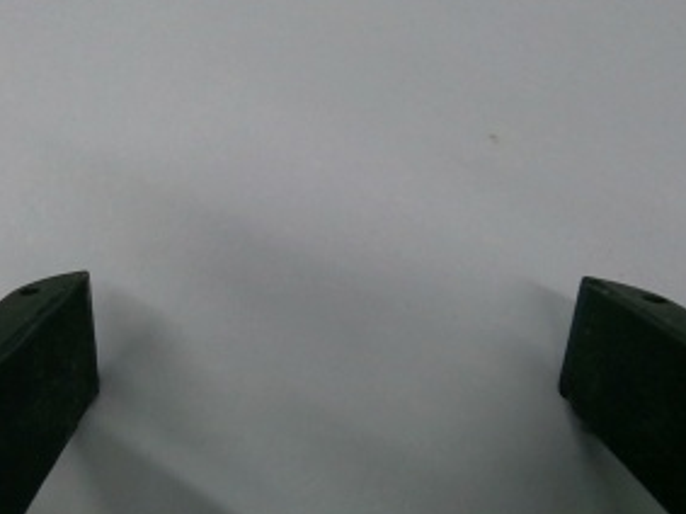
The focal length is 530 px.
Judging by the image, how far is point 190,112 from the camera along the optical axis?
125 mm

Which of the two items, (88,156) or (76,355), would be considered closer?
(76,355)

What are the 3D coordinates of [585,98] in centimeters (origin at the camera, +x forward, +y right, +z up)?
(14.1, 6.0, 4.0)

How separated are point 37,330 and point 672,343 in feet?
0.257

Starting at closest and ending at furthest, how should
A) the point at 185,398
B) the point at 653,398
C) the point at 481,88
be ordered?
the point at 653,398
the point at 185,398
the point at 481,88

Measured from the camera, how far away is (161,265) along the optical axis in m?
0.105

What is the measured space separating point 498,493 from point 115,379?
0.071 metres

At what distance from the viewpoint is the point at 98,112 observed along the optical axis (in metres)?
0.122

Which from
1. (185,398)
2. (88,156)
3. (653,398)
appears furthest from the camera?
(88,156)

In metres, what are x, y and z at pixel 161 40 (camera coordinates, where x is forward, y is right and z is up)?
(0.135, -0.049, 0.058)

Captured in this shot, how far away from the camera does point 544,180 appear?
0.127 m

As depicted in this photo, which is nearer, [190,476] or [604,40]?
[190,476]

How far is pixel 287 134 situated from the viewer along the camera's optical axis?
12.5 cm

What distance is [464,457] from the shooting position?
9.6 centimetres

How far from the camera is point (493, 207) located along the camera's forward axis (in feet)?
0.398

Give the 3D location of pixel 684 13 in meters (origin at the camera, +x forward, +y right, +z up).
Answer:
(0.160, 0.095, 0.068)

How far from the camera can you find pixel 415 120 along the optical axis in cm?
13.1

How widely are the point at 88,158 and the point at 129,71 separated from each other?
0.029 m

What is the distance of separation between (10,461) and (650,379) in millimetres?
79

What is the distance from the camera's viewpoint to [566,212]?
0.404 feet

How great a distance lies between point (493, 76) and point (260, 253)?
0.079 m
